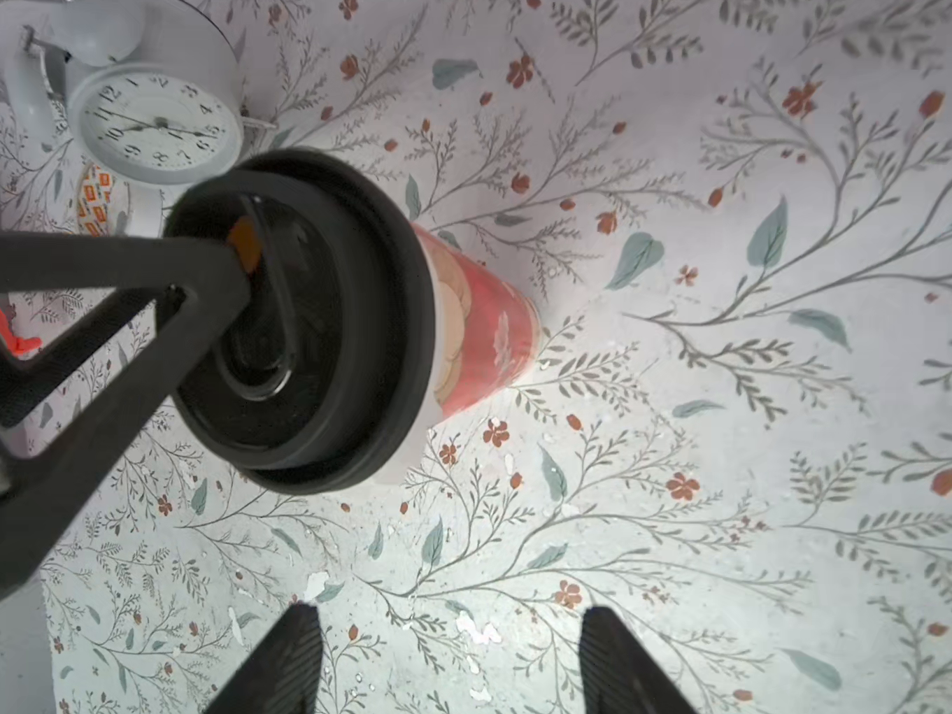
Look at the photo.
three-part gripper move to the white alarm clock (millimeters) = left: 184, up: 114 and forward: 251
